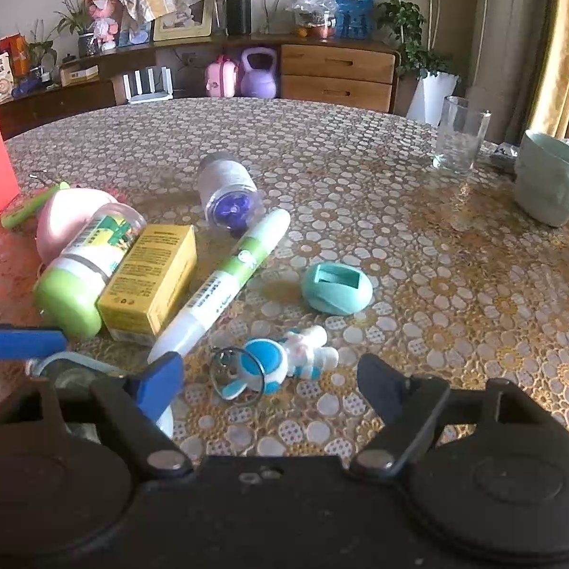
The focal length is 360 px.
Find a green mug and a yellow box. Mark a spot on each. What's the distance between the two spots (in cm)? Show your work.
Green mug: pixel (553, 181), depth ≈ 23.9 cm
Yellow box: pixel (143, 292), depth ≈ 17.0 cm
Difference across the image ≈ 33.4 cm
Depth difference = 23.9 - 17.0 = 6.9 cm
Straight-line distance = √(difference across the image² + depth difference²) = √(33.4² + 6.9²) = 34.1 cm
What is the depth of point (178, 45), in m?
1.393
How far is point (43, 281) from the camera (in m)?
0.160
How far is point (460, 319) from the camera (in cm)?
19.7
